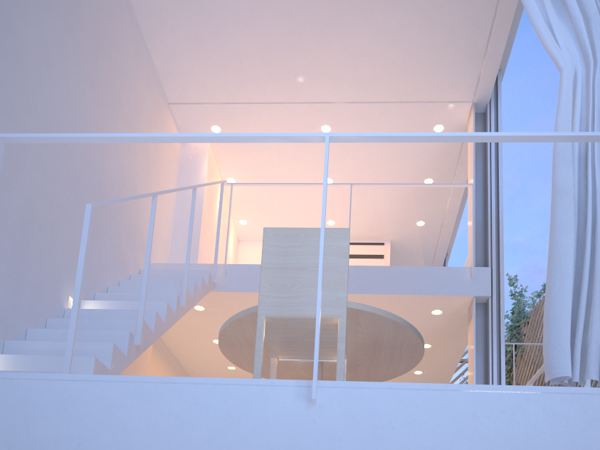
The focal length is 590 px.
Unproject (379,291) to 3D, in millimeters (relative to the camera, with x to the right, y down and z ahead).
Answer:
(415, 325, 3215)

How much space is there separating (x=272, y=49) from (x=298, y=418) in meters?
2.87

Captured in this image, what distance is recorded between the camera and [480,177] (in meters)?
3.64

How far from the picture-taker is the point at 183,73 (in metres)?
3.81

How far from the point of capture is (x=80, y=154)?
8.90 feet

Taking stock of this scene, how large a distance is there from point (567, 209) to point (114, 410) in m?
0.99

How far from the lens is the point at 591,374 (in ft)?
3.67

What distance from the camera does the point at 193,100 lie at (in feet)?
13.0

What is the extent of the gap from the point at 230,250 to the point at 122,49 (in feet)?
5.67

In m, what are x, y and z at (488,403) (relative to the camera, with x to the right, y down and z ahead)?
(0.33, 0.29, 1.00)

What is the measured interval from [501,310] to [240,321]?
1919 mm

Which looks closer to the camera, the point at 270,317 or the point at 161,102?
the point at 270,317

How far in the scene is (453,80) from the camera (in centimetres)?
371

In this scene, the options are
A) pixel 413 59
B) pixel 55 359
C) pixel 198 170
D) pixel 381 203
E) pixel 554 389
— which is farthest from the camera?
pixel 381 203

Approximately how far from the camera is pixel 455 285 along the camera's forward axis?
3197 millimetres

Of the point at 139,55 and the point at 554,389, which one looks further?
the point at 139,55

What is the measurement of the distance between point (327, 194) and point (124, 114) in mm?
1682

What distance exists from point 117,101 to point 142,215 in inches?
20.2

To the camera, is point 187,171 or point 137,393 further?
point 187,171

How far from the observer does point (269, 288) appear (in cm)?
133

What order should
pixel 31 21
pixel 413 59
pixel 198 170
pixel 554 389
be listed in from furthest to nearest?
pixel 198 170, pixel 413 59, pixel 31 21, pixel 554 389

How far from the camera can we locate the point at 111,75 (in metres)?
3.14

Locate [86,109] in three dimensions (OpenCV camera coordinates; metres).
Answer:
(-0.87, -0.43, 2.82)
